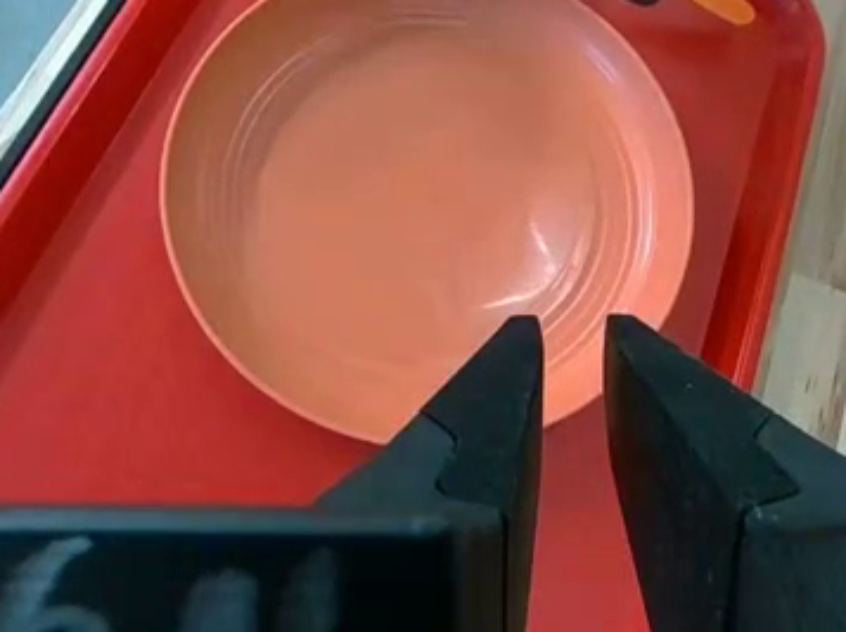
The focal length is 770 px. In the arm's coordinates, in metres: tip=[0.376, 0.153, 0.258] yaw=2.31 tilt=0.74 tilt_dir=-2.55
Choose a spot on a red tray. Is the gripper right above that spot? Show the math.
Red tray: at (60, 398)
Where the gripper would land: (456, 476)
Error right in the picture ~ -0.176 m
Error up in the picture ~ 0.029 m
Picture right, in the arm's axes = (cos(yaw), sin(yaw)) = (cos(2.31), sin(2.31)) = (-0.674, 0.739)
Picture up, in the arm's axes = (-sin(yaw), cos(yaw)) = (-0.739, -0.674)
Move = error right * picture right + error up * picture up = -0.176 * (-0.674, 0.739) + 0.029 * (-0.739, -0.674) = (0.097, -0.150) m
New position = tip + move = (0.376, 0.153) + (0.097, -0.150) = (0.473, 0.003) m
Length of the move = sqrt(0.097**2 + (-0.150)**2) = 0.179 m
Lined up (within 0.02 m)? 0.179 >= 0.02, so no
